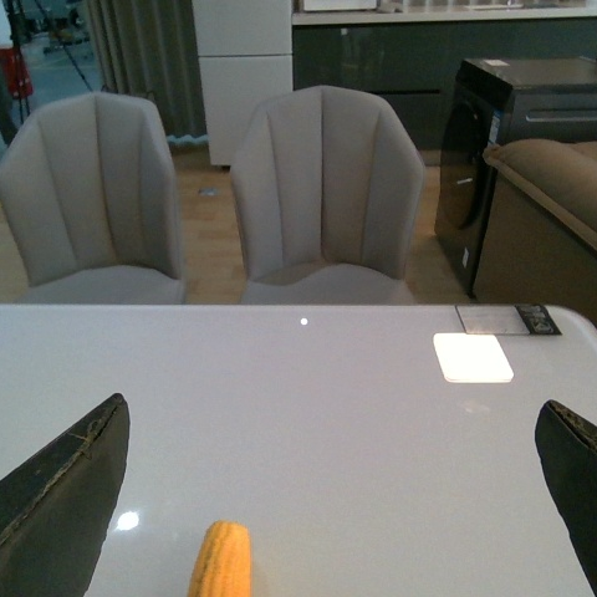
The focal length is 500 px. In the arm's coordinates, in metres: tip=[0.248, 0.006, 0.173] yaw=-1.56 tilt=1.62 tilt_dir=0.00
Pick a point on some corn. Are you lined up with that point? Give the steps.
Corn: at (223, 572)
Where the gripper would land if lowered straight down: below the picture
Error right in the picture ~ -0.065 m
Error up in the picture ~ 0.151 m
Picture right, in the arm's axes = (cos(yaw), sin(yaw)) = (cos(-1.56), sin(-1.56)) = (0.011, -1.000)
Picture up, in the arm's axes = (-sin(yaw), cos(yaw)) = (1.000, 0.011)
Move = error right * picture right + error up * picture up = -0.065 * (0.011, -1.000) + 0.151 * (1.000, 0.011) = (0.150, 0.067) m
Goal = tip + move = (0.248, 0.006) + (0.150, 0.067) = (0.398, 0.073) m
Length of the move = sqrt(0.150**2 + 0.067**2) = 0.164 m
Lined up (within 0.02 m)? 0.164 >= 0.02, so no
